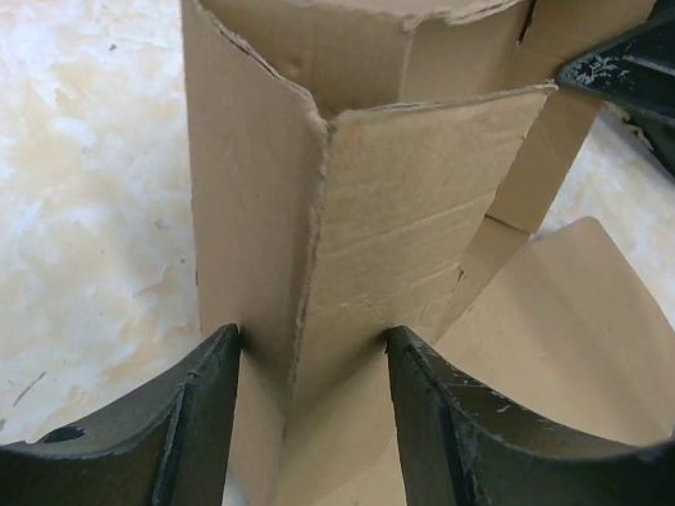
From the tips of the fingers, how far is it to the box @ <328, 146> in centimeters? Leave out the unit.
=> 7.3
